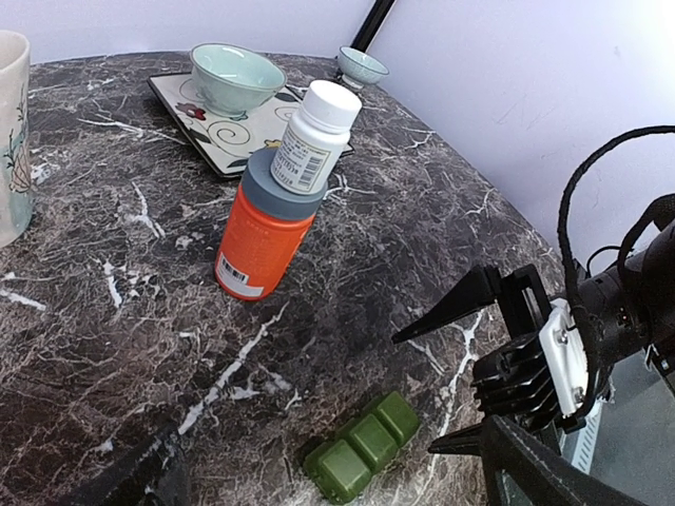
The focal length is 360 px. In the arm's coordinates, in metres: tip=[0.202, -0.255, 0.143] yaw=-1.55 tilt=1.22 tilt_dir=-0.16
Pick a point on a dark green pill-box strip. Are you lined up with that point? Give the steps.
Dark green pill-box strip: at (343, 464)
Where the gripper would land if it went straight down: (238, 488)
Error right in the picture ≈ 0.057 m
Error up in the picture ≈ 0.019 m
Picture right, in the arm's axes = (cos(yaw), sin(yaw)) = (cos(-1.55), sin(-1.55)) = (0.021, -1.000)
Picture up, in the arm's axes = (-sin(yaw), cos(yaw)) = (1.000, 0.021)
Move = error right × picture right + error up × picture up = 0.057 × (0.021, -1.000) + 0.019 × (1.000, 0.021) = (0.020, -0.057) m
New position = tip + move = (0.202, -0.255) + (0.020, -0.057) = (0.222, -0.312) m
Length of the move = √(0.020² + (-0.057)²) = 0.060 m
Lined up (within 0.02 m)? 0.060 ≥ 0.02, so no
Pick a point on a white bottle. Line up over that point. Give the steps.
White bottle: at (314, 139)
Where the gripper would land if it went straight down: (238, 488)
Error right in the picture ≈ -0.016 m (as if seen from straight overhead; perspective puts the point's pixel right of the landing spot)
Error up in the picture ≈ 0.135 m
Picture right, in the arm's axes = (cos(yaw), sin(yaw)) = (cos(-1.55), sin(-1.55)) = (0.021, -1.000)
Picture up, in the arm's axes = (-sin(yaw), cos(yaw)) = (1.000, 0.021)
Move = error right × picture right + error up × picture up = -0.016 × (0.021, -1.000) + 0.135 × (1.000, 0.021) = (0.135, 0.019) m
New position = tip + move = (0.202, -0.255) + (0.135, 0.019) = (0.337, -0.236) m
Length of the move = √(0.135² + 0.019²) = 0.136 m
Lined up to begin with (within 0.02 m)? 0.136 ≥ 0.02, so no
